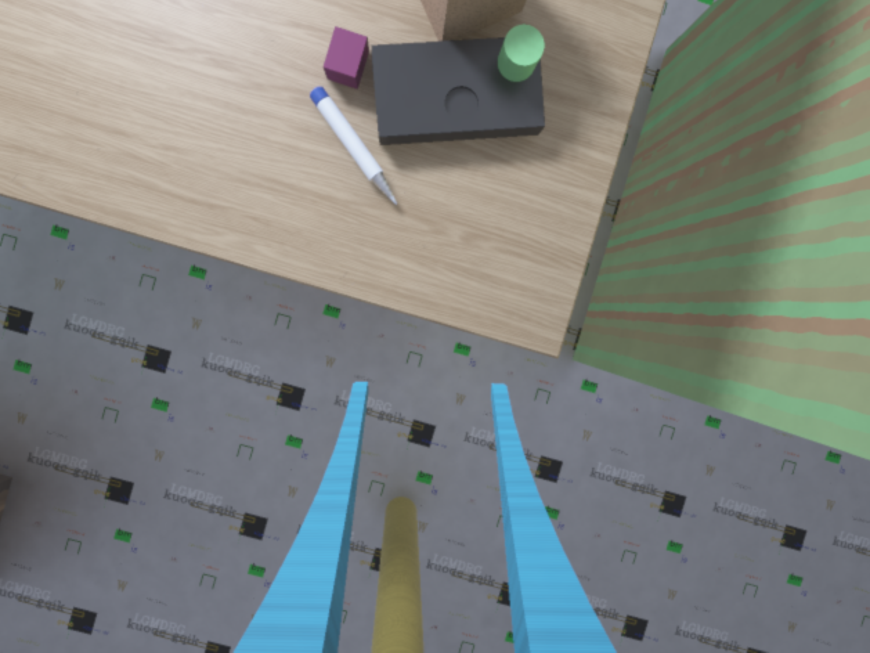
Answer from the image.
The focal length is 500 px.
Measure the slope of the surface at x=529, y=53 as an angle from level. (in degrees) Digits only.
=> 1
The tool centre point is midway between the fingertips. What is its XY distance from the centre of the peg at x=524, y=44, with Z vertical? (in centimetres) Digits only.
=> 24.8
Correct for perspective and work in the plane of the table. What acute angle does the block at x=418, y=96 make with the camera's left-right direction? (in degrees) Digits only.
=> 4
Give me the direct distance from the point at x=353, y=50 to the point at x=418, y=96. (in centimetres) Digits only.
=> 6.6
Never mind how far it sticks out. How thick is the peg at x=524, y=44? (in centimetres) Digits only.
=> 3.2
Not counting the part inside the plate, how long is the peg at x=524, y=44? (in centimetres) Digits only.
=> 2.9
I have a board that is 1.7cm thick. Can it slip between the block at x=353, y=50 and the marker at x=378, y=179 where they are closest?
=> no
